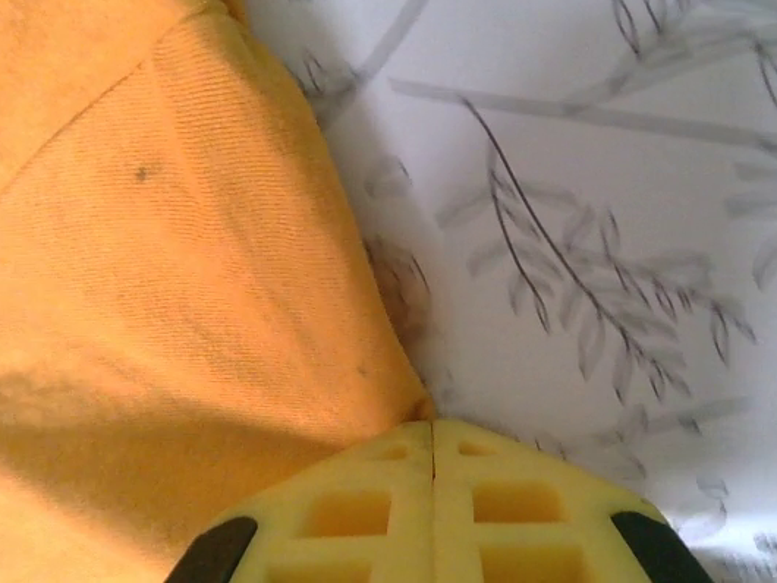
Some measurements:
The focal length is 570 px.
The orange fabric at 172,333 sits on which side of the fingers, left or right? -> Hmm, left.
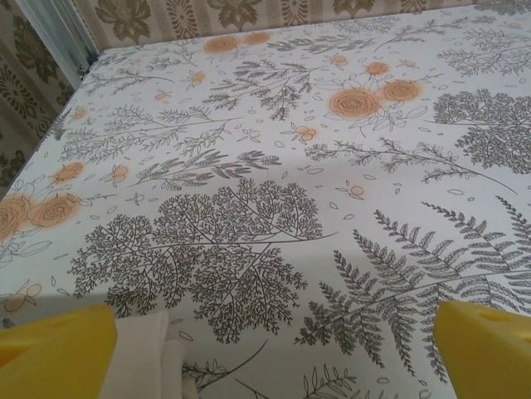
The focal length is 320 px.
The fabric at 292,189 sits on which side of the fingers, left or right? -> Hmm, right.
